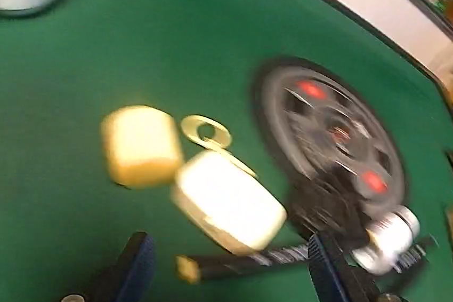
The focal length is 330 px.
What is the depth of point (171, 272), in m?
0.17
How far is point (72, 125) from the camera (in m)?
0.19
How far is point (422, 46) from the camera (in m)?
1.35
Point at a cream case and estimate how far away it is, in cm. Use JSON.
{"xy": [227, 201], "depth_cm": 18.9}
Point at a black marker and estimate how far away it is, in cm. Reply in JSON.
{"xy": [247, 260], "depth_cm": 18.2}
